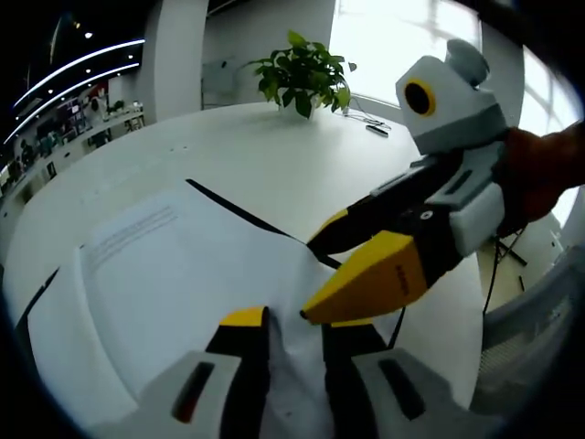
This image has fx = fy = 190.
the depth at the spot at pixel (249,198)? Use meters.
about 0.236m
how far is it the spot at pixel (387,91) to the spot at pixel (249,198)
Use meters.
about 2.292m
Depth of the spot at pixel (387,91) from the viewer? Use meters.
about 1.644m
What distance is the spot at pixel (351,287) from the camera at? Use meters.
about 0.062m
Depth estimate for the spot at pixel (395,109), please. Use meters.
about 1.669m
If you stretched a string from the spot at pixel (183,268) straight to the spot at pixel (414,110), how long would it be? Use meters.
about 0.214m
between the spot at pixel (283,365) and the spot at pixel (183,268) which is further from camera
the spot at pixel (183,268)
